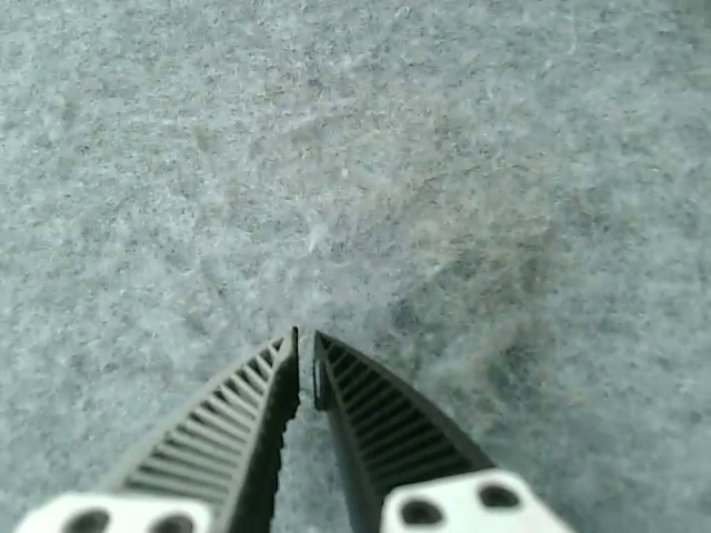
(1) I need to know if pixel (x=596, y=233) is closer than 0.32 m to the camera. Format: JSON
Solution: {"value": true}
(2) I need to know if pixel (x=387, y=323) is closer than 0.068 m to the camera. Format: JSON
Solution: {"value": false}
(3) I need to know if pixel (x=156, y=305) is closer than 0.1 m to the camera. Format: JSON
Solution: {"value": false}
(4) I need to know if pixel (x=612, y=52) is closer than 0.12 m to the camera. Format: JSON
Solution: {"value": false}
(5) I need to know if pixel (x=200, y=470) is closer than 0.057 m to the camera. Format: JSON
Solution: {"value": false}
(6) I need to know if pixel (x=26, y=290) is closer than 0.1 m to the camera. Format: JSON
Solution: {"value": false}
